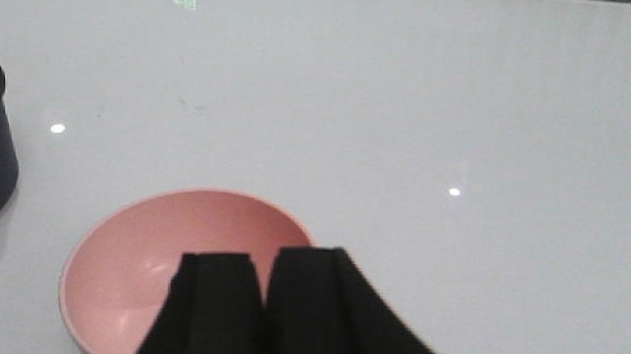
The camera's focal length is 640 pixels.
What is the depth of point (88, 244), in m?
0.350
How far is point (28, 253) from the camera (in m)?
0.428
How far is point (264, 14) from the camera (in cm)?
77.3
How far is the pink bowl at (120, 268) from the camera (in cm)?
35.9
